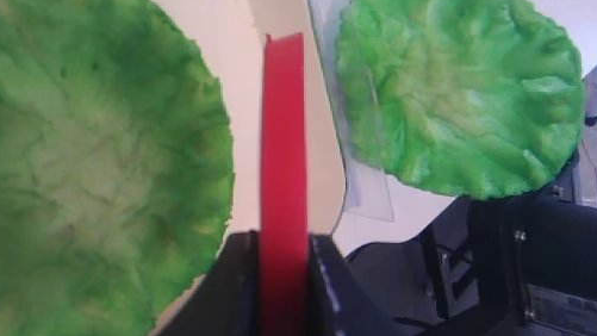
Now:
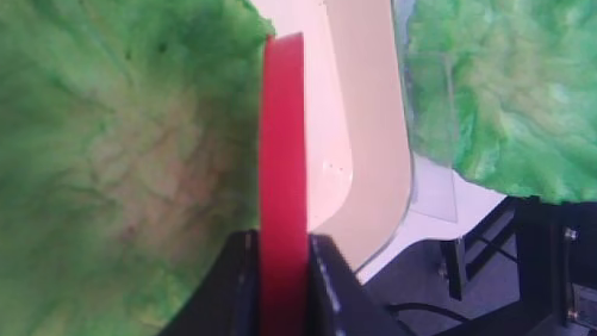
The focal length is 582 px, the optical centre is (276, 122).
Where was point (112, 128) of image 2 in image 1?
[50, 137]
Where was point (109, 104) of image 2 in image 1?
[46, 116]
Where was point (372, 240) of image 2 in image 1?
hidden
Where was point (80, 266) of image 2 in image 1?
[25, 260]
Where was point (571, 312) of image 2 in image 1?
[528, 312]
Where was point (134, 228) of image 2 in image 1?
[74, 225]
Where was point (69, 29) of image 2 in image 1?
[7, 51]
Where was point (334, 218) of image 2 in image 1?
hidden
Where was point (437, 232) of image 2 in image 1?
[384, 235]
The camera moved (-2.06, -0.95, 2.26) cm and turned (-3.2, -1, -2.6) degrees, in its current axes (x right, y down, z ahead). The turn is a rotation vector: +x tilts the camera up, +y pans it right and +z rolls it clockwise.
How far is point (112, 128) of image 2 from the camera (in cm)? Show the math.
In image 1: (50, 137)
Lens distortion: small
With the camera's turn undone = (50, 137) rotated by (3.2, 1, 2.6) degrees = (62, 95)
Disparity in x = 62 - 112 = -50 px
Pixels from centre = 62 - 276 = -214 px
Depth = (focal length * move right - pixels from centre * move ahead) / disparity = (582 * (-2.06) - (-214) * 2.26) / (-50) = (-1198.92 - (-483.64)) / (-50) = -715.28 / (-50) = 14.3 cm
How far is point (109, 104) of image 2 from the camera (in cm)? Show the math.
In image 1: (46, 116)
Lens distortion: small
With the camera's turn undone = (46, 116) rotated by (3.2, 1, 2.6) degrees = (58, 73)
Disparity in x = 58 - 109 = -51 px
Pixels from centre = 58 - 276 = -218 px
Depth = (focal length * move right - pixels from centre * move ahead) / disparity = (582 * (-2.06) - (-218) * 2.26) / (-51) = (-1198.92 - (-492.68)) / (-51) = -706.24 / (-51) = 13.8 cm
